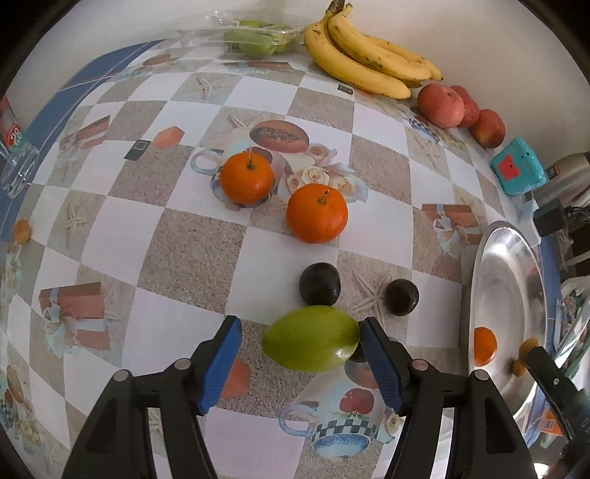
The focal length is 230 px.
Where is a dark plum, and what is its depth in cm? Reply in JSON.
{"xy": [319, 284], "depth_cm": 13.0}
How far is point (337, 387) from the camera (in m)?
0.135
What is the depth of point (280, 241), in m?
0.156
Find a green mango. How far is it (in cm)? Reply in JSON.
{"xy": [311, 338], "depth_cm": 11.2}
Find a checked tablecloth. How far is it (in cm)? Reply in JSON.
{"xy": [184, 258], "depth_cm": 14.0}
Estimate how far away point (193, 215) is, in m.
0.149
